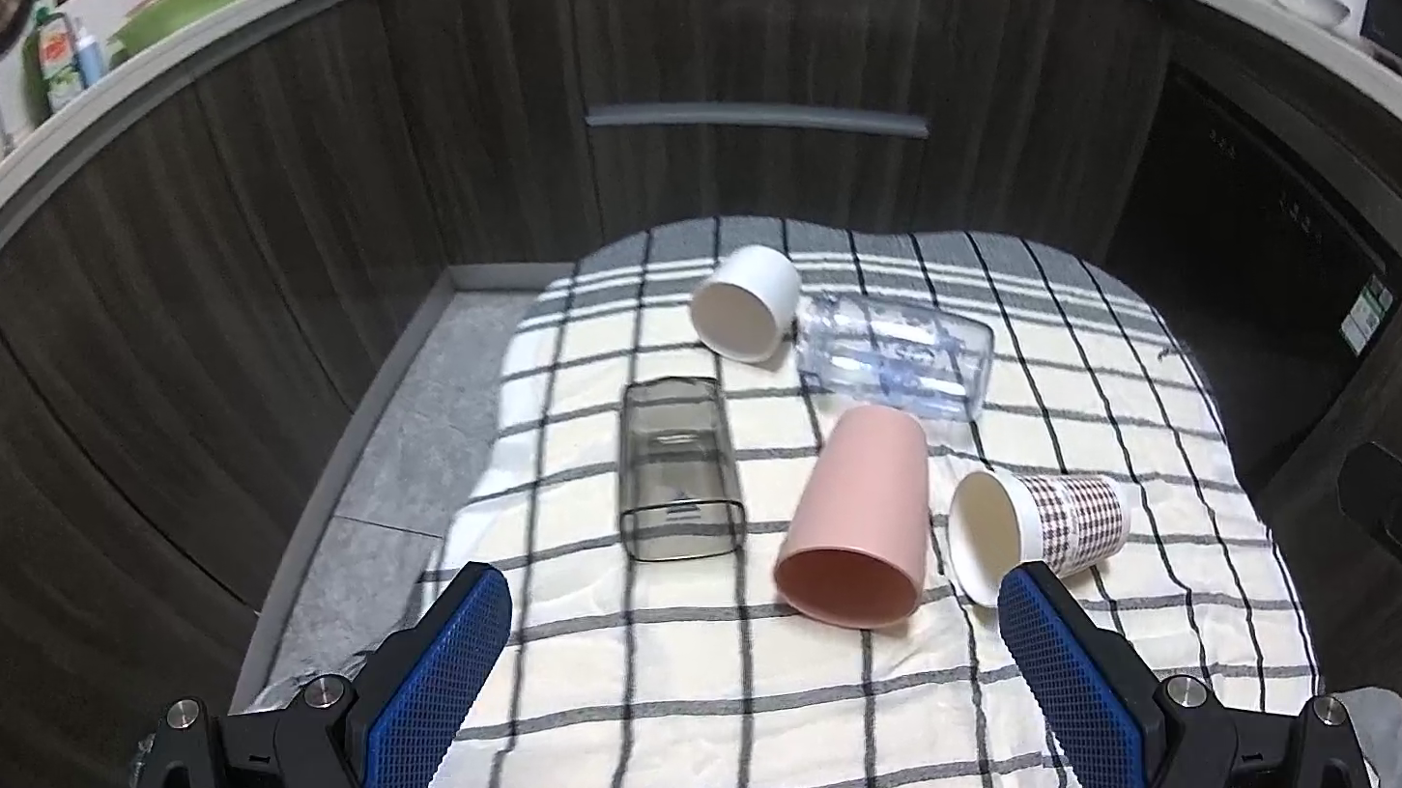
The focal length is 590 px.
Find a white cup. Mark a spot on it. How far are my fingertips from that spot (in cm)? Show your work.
Where the fingertips would meet: pixel (754, 553), depth ~ 13.1 cm
White cup: pixel (748, 303), depth ~ 38.6 cm
Ahead = object depth - fingertip depth = 38.6 - 13.1 = 25.5 cm
Right of the fingertips ~ -0.5 cm
Down from the fingertips ~ -9.7 cm
Total distance = sqrt(ahead**2 + right**2 + down**2) = sqrt(25.5**2 + (-0.5)**2 + (-9.7)**2) = 27.3 cm
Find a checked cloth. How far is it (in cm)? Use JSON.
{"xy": [761, 757], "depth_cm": 24.5}
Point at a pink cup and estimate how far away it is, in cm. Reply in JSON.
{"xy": [858, 516], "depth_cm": 26.3}
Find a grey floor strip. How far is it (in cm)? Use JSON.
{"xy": [395, 437], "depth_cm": 97.4}
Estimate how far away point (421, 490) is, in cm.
90.2
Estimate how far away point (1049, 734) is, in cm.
24.4
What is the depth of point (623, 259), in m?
0.513
